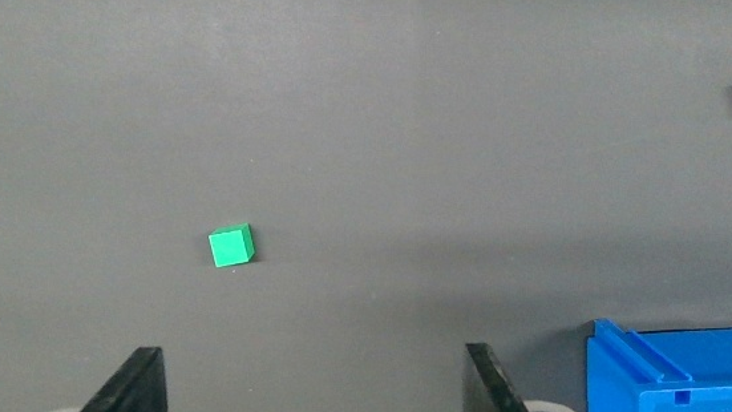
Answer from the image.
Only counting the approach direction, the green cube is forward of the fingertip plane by 37 cm.
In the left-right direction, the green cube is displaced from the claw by 11 cm to the left.
